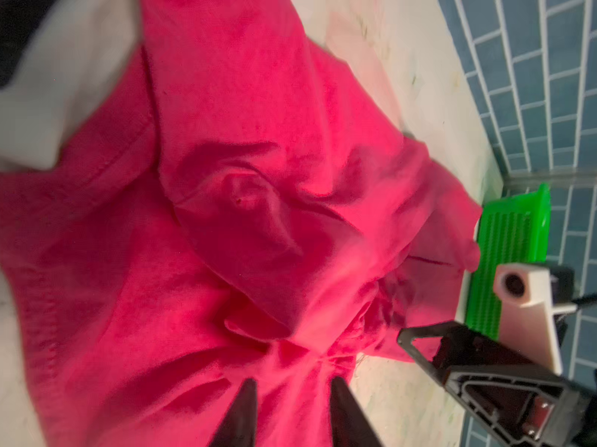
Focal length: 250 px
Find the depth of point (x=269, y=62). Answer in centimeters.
15.4 cm
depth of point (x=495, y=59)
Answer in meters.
0.449 m
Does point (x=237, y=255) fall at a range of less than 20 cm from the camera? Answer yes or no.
Yes
